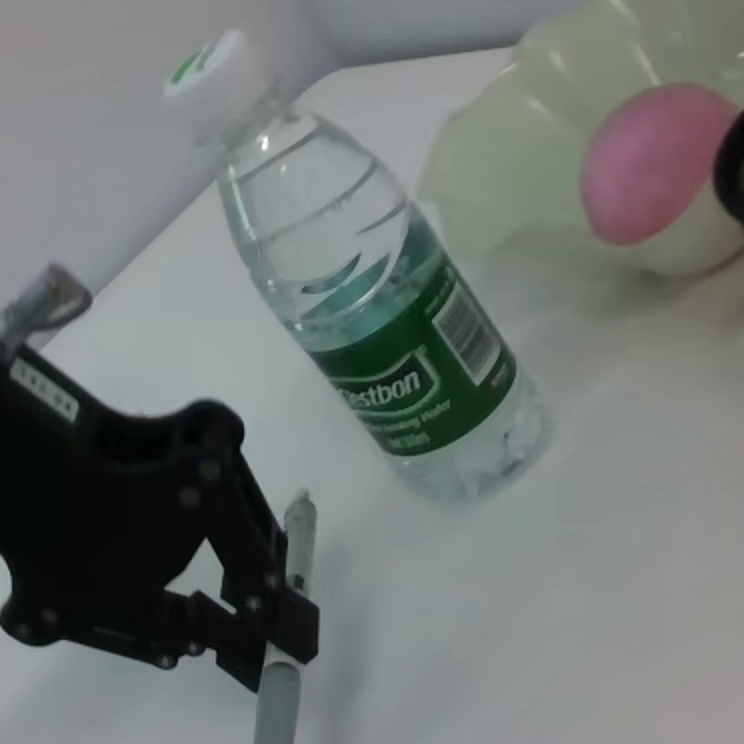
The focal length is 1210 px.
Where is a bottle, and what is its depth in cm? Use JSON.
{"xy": [343, 255], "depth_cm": 38.5}
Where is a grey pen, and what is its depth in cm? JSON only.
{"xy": [281, 679], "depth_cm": 36.1}
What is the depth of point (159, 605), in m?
0.342
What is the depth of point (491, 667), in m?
0.376
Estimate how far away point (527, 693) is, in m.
0.359
